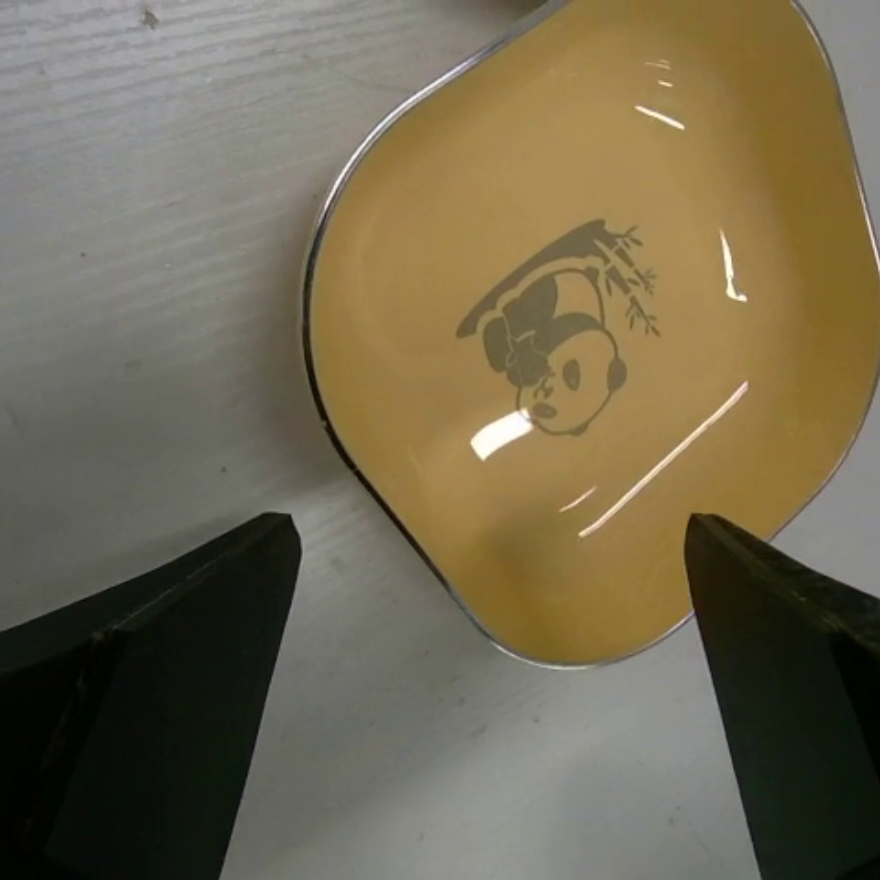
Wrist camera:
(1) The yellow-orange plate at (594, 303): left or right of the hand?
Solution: Right, judging by the image.
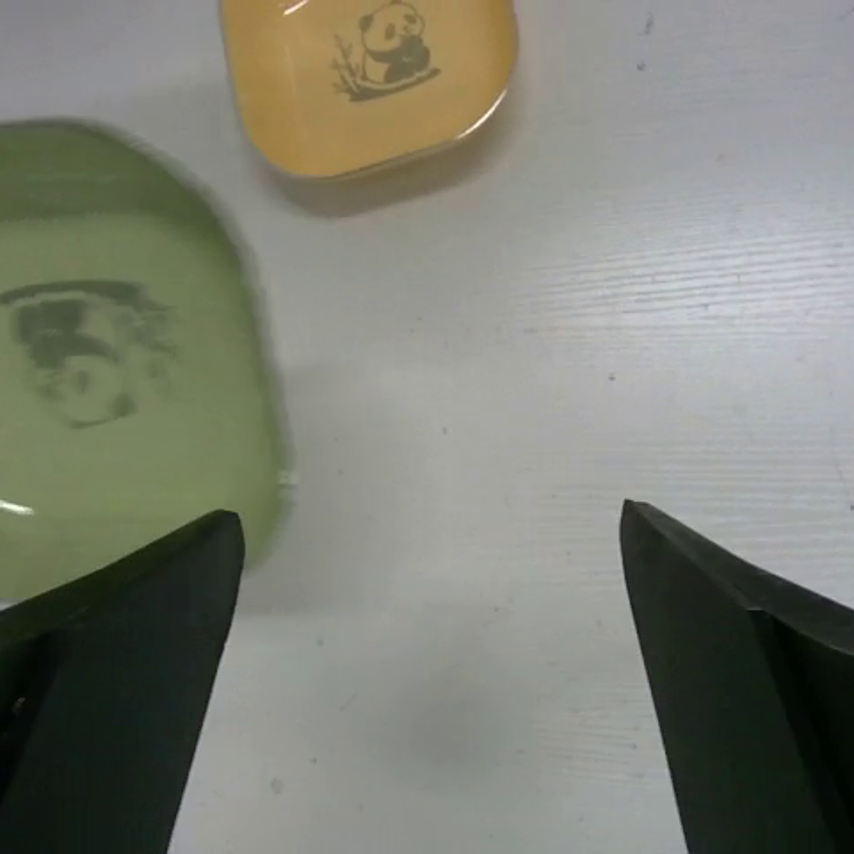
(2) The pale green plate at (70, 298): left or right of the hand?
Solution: Left, judging by the image.
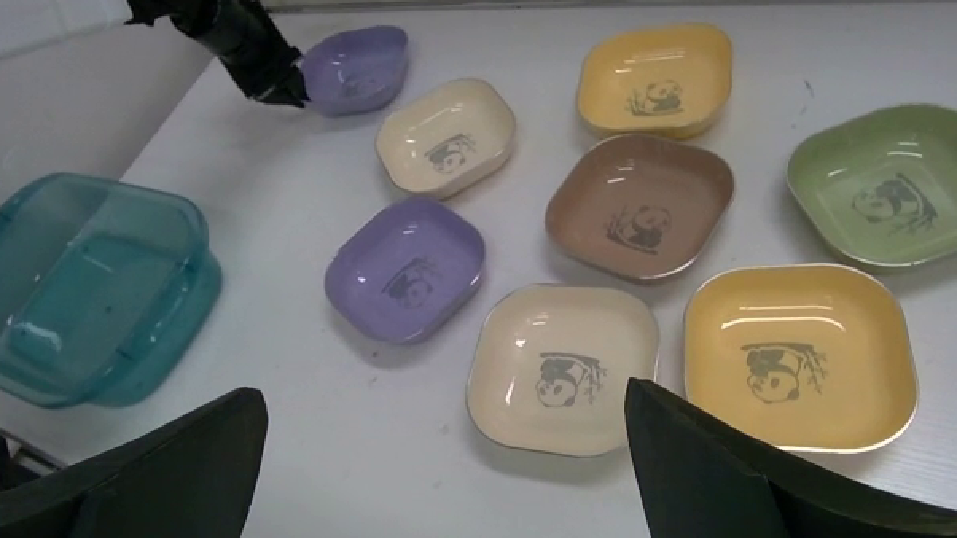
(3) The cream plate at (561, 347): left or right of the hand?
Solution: Right, judging by the image.
